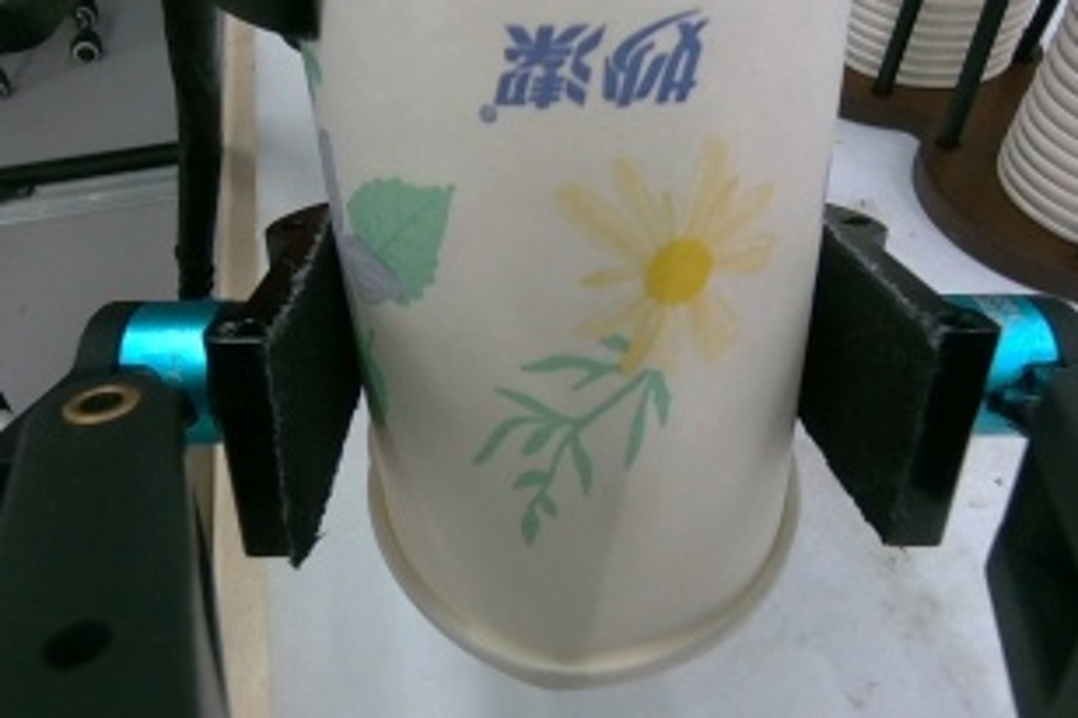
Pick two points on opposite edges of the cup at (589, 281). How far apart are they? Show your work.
Real size: about 5.2 cm
Edge pixels: (348, 281), (810, 281)
Apparent size = 810 - 348 = 462 px
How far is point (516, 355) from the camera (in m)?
0.08
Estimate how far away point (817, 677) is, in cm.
16.1
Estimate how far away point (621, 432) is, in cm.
8.2
